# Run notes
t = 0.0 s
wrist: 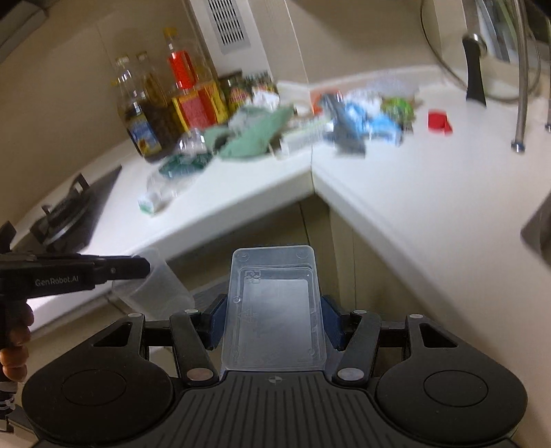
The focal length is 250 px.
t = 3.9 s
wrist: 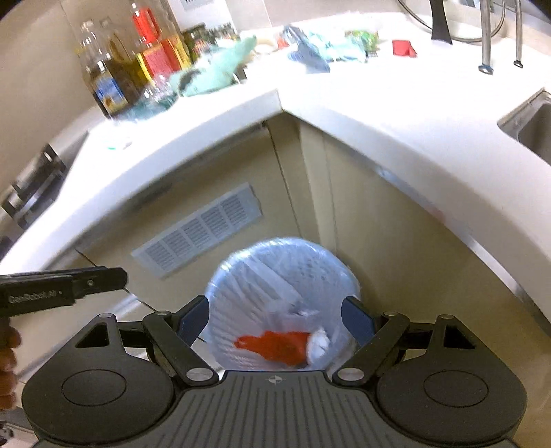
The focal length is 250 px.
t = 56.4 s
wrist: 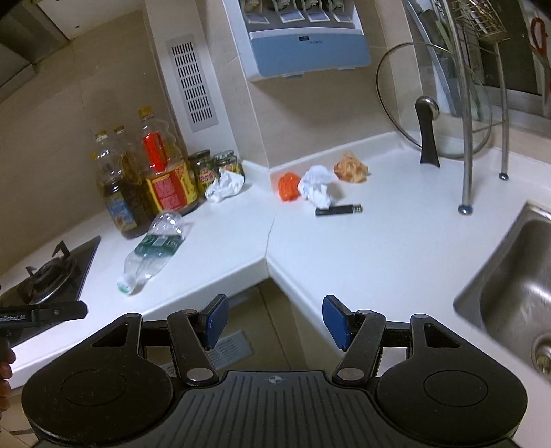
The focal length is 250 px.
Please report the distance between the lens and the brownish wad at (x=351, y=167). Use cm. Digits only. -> 52.0
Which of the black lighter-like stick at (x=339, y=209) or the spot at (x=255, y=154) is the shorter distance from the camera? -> black lighter-like stick at (x=339, y=209)
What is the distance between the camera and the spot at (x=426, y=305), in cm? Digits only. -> 22.9
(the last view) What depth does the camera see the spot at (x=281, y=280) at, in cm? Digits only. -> 36.1
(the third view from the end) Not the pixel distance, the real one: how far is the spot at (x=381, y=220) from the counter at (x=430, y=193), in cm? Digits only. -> 7.4
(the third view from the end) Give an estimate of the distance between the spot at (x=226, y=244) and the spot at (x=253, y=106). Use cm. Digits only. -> 24.7
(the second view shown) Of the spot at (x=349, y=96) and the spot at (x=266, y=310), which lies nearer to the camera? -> spot at (x=349, y=96)
